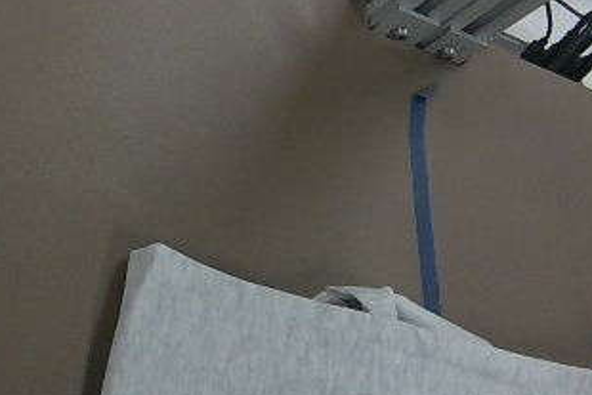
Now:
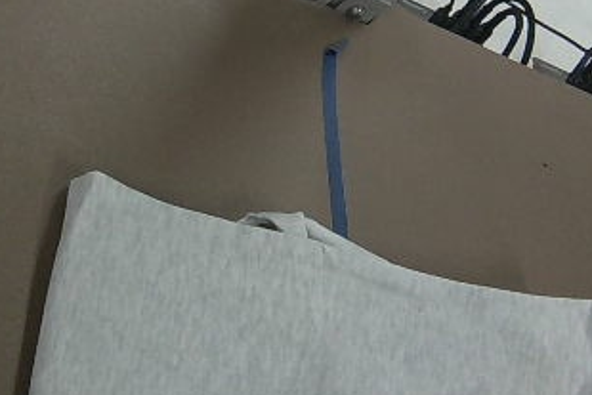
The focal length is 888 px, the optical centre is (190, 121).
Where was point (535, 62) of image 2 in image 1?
out of view
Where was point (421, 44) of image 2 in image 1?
[518, 88]
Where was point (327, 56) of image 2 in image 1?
[415, 102]
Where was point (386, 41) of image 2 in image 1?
[481, 84]
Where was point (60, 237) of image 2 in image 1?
[117, 319]
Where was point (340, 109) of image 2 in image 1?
[431, 163]
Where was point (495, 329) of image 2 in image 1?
out of view
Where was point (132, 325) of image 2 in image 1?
out of view
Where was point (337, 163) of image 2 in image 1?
[428, 225]
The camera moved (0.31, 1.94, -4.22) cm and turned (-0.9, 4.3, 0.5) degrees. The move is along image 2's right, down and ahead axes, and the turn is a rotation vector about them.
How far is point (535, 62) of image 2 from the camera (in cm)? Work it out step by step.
Same point in image 1: out of view, so can't triangulate
Depth by eye ≈ 81.4 cm
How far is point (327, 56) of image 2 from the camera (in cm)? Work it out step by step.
Same point in image 1: (415, 102)
Lens distortion: small
Without the rotation = (415, 102) rotated by (0.9, -4.3, -0.5) degrees = (345, 87)
Disparity in y = 87 - 56 = 31 px
Pixels from centre = 87 - 121 = -34 px
Depth = (focal length * move down - pixels from centre * move ahead) / disparity = (888 * 1.94 - (-34) * (-4.22)) / 31 = (1722.72 - 143.48) / 31 = 1579.24 / 31 = 50.9 cm
